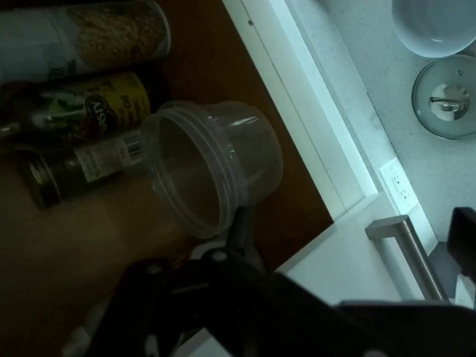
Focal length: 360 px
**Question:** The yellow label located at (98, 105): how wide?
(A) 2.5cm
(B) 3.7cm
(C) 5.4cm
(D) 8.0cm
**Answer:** C

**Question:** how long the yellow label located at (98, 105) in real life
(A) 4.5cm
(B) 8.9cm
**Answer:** B

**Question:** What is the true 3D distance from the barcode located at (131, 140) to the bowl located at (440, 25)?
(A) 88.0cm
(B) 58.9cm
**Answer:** B

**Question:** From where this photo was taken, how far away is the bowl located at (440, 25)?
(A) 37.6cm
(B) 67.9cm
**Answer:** B

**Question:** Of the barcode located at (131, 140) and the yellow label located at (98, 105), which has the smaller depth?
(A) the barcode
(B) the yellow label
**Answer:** B

